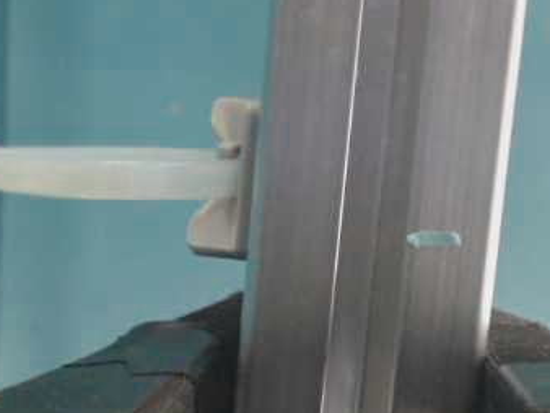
Taking depth into account, what's the distance between pixel x=498, y=8 and pixel x=313, y=116? Tell me briefly. Going straight from pixel x=498, y=8 to pixel x=313, y=116 covers 2.3 centimeters.
Taking depth into account, what's the distance between pixel x=288, y=410 and pixel x=93, y=8? Tell me briefly. Going straight from pixel x=288, y=410 to pixel x=93, y=8 covers 46.4 centimeters.
Taking depth into account, what's the distance between pixel x=487, y=38 and pixel x=139, y=88? Tell me briefly. Going straight from pixel x=487, y=38 to pixel x=139, y=88 covers 45.2 centimeters.
Range to pixel x=487, y=38? Tell me briefly. Pixel x=487, y=38 has a depth from the camera of 11.2 centimeters.
